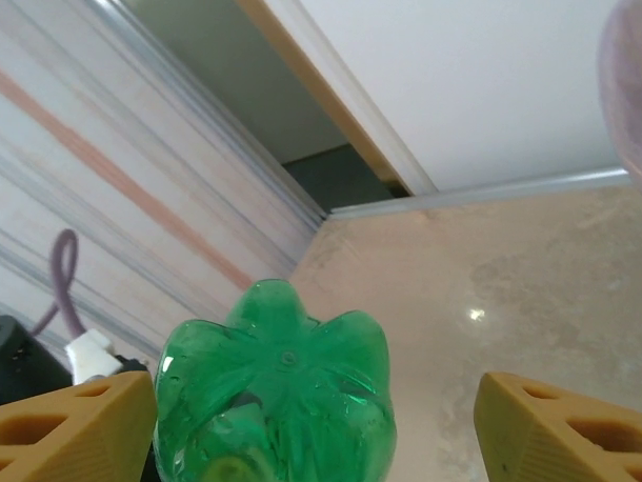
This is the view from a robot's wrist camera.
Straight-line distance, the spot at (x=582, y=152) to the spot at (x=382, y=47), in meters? 0.356 meters
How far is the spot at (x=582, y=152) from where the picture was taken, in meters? 0.651 meters
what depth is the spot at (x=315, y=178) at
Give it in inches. 131.4 inches
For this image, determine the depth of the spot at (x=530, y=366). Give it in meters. 0.466 meters
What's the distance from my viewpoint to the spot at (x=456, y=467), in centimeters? 44.7 centimeters
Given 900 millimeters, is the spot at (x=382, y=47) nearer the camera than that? yes
